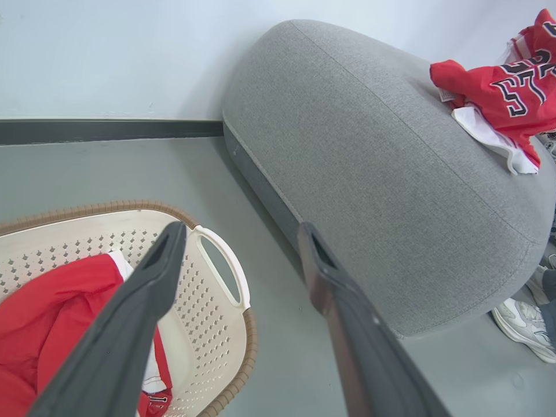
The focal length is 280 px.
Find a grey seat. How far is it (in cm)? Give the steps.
Position in the image: (361, 163)
Edge pixels: (251, 50), (520, 285)
Size in the image = √((520 - 251)² + (285 - 50)²) = 357 px
Actual size ≈ 52.0 cm
Depth = focal length × actual size / size in the image = 280 × 52.0 / 357 = 40.8 cm
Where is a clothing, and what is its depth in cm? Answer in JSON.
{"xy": [41, 320], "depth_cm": 29.6}
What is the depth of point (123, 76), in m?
0.47
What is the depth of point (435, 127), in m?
0.35
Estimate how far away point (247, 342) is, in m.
0.29
